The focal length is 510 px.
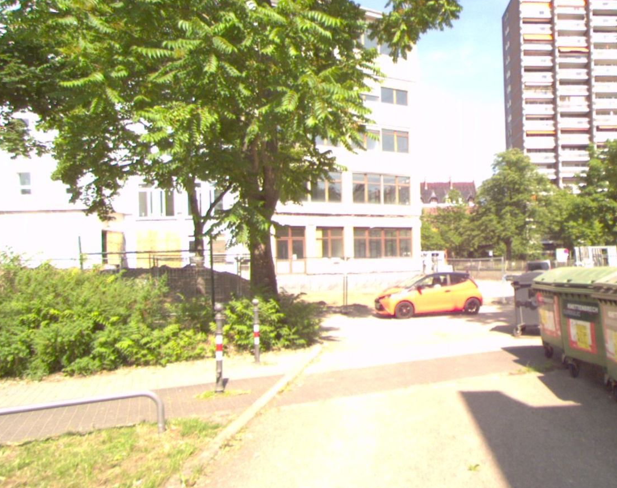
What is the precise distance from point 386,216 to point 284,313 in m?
30.4

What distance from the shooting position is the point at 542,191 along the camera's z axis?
47684mm

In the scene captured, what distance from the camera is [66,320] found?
881 centimetres

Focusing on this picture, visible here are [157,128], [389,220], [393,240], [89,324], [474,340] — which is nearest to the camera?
[157,128]

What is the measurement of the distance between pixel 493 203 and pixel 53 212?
36163mm

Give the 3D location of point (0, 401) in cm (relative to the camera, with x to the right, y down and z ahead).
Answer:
(-389, 212, 790)

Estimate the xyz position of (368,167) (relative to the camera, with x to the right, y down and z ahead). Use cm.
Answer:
(505, -582, 3907)

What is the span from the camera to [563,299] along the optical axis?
5929mm

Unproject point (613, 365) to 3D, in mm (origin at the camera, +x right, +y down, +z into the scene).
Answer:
(3070, 1225, 4482)

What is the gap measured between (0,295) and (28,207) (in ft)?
114

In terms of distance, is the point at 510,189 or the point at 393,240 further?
the point at 510,189

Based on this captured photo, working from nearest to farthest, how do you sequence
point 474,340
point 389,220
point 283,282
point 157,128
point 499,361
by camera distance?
1. point 157,128
2. point 499,361
3. point 474,340
4. point 283,282
5. point 389,220

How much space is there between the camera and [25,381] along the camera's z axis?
27.4ft

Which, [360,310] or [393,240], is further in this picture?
[393,240]

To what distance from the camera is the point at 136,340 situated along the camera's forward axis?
353 inches

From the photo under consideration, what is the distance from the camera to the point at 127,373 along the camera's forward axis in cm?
882

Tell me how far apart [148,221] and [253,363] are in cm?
3675

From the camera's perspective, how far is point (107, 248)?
4614cm

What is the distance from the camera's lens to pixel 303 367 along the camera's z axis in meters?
8.69

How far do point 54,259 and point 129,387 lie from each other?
118ft

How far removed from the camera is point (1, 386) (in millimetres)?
8643

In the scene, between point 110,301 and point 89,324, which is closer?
point 89,324

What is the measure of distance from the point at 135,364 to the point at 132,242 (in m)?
36.7
